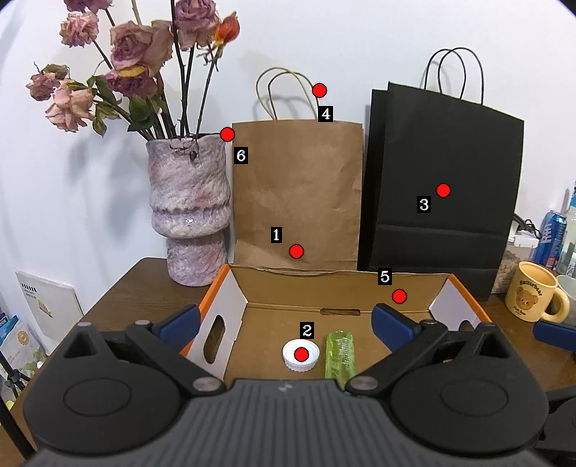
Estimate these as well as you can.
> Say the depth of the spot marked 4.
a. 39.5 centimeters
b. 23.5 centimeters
a
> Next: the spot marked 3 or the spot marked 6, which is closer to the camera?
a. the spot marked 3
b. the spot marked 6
a
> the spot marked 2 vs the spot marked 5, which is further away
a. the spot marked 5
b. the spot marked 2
a
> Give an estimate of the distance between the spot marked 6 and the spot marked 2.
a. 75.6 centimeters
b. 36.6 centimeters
b
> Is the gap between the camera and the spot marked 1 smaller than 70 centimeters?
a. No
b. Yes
b
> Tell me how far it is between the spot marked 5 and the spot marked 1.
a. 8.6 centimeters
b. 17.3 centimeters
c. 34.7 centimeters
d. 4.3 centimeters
b
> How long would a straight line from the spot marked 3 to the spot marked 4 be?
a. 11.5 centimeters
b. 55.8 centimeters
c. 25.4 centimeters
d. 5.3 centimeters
c
